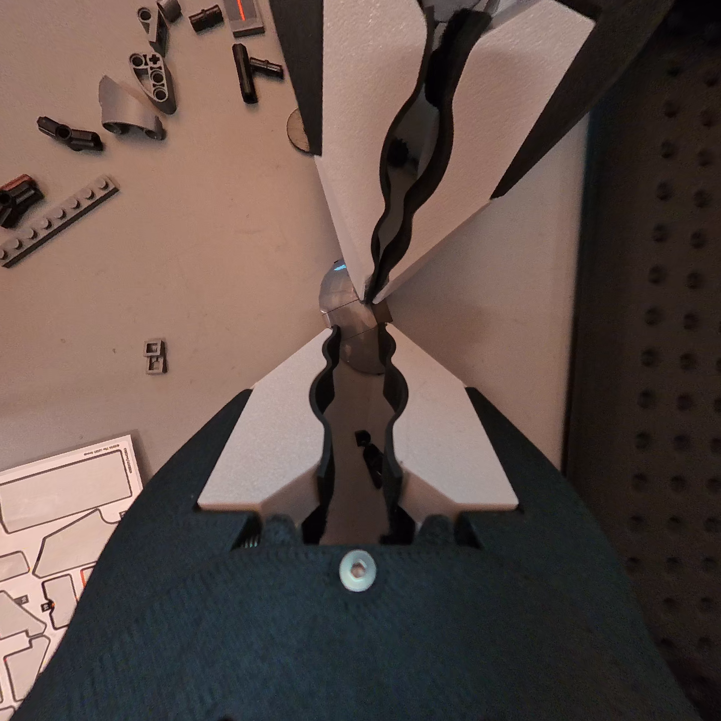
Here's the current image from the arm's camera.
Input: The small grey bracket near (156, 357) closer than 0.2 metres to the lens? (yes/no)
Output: Yes.
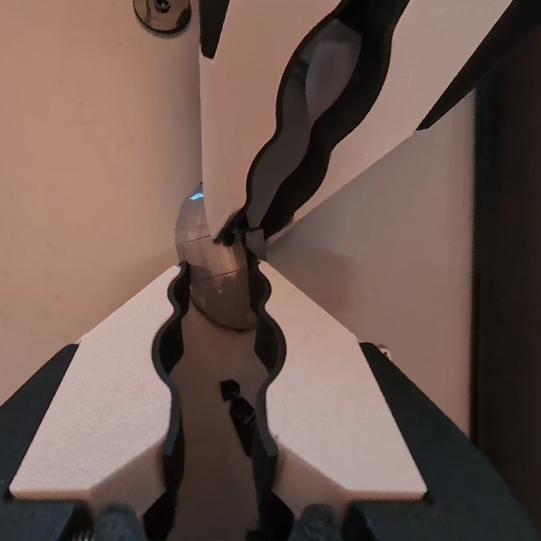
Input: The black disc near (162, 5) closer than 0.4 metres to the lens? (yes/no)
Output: Yes.
